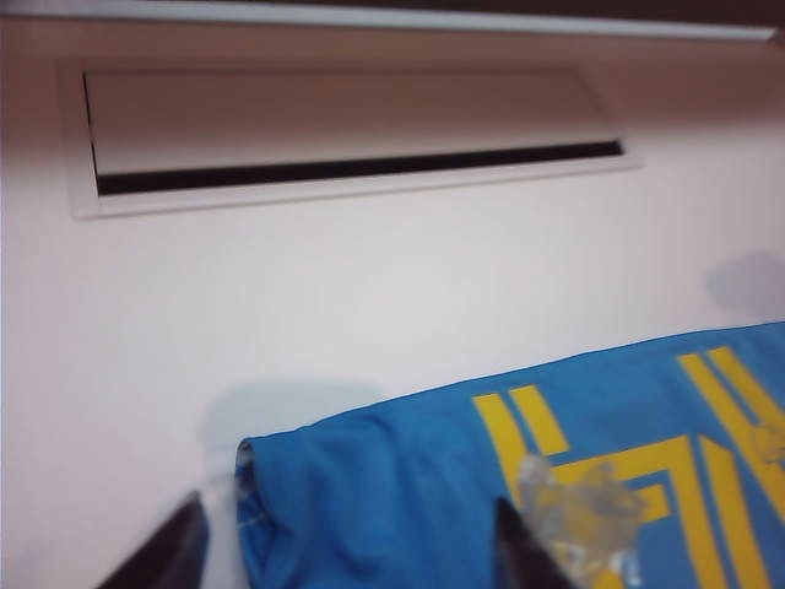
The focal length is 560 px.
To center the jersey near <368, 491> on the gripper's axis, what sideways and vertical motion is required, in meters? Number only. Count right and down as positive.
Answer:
-0.007, 0.115
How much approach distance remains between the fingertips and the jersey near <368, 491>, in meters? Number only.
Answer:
0.109
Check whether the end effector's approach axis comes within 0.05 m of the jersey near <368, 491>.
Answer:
no
